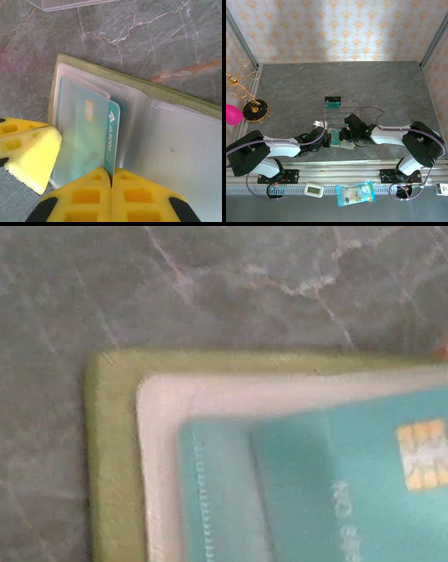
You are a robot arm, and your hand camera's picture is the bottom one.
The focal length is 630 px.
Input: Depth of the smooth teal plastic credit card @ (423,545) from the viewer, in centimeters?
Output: 9.9
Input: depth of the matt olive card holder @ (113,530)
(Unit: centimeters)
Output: 9.8
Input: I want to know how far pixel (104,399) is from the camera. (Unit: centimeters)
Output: 10.5
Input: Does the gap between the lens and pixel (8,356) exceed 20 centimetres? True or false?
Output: False.
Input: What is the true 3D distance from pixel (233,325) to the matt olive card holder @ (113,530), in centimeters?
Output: 4.4
